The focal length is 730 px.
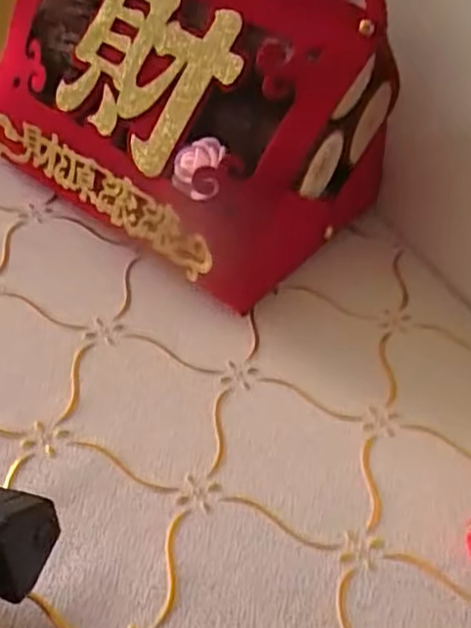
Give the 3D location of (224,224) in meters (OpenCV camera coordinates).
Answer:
(-0.006, -0.046, 0.374)

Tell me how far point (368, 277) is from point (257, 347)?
0.095m

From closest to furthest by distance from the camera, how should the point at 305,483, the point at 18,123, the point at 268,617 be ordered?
1. the point at 268,617
2. the point at 305,483
3. the point at 18,123

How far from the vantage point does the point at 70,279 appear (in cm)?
41.1

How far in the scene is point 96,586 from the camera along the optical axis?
290 millimetres

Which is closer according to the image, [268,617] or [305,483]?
[268,617]

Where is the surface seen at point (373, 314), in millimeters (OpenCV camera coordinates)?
(78, 0, 421)

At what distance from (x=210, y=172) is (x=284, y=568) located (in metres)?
0.191

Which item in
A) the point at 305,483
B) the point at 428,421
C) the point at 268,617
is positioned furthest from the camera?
the point at 428,421

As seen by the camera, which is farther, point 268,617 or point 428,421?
point 428,421

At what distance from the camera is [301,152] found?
1.199 ft

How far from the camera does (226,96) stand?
0.375 meters

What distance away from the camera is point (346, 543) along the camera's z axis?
1.058ft

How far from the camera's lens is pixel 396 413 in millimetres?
377

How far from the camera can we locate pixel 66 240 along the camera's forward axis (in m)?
0.433

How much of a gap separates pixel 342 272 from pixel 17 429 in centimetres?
22.0

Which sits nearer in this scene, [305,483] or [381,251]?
[305,483]

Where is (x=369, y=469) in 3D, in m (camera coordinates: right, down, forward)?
(0.064, 0.074, 0.352)

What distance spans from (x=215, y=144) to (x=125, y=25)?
90mm

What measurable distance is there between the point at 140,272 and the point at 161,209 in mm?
45

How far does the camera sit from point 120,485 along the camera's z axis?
12.79 inches

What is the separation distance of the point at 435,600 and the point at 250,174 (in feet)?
0.688

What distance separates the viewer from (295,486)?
33.8 cm
